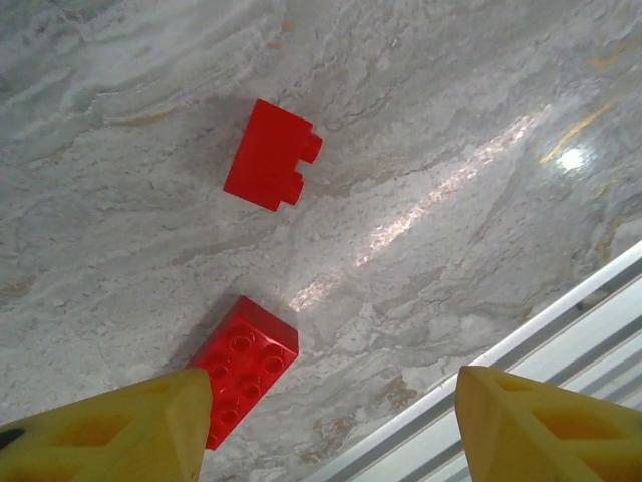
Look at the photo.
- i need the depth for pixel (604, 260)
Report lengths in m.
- 0.185 meters
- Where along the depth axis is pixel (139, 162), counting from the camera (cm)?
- 15.4 centimeters
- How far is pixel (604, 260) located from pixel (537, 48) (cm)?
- 10.3 centimeters
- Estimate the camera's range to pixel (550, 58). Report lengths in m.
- 0.154 meters
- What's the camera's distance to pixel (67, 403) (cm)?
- 18.4 centimeters
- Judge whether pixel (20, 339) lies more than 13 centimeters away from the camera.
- Yes
